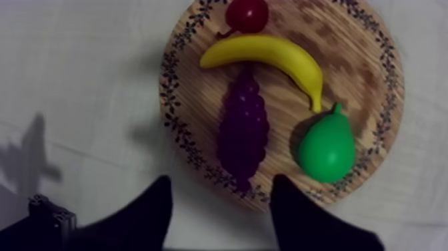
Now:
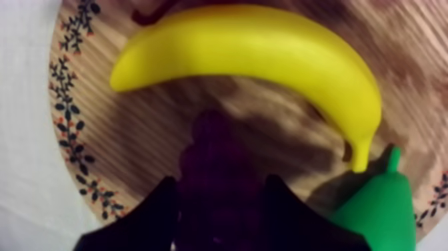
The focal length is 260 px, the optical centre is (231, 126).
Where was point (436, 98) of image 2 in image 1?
[361, 78]
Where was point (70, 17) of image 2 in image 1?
[179, 33]
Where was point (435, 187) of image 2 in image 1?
[373, 132]
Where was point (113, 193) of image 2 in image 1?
[186, 124]
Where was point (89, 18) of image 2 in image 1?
[190, 35]
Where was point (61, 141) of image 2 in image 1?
[161, 93]
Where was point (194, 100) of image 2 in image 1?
[237, 76]
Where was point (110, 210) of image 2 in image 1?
[181, 136]
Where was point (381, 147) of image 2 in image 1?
[331, 104]
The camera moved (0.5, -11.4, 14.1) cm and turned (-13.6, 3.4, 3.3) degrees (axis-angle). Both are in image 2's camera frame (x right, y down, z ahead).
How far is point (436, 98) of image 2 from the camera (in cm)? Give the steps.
Match in image 1: (361, 78)
Lens distortion: too large to triangulate
Depth ≈ 12.6 cm
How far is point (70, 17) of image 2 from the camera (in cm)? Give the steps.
Match in image 1: (179, 33)
Lens distortion: too large to triangulate
Depth ≈ 11.8 cm
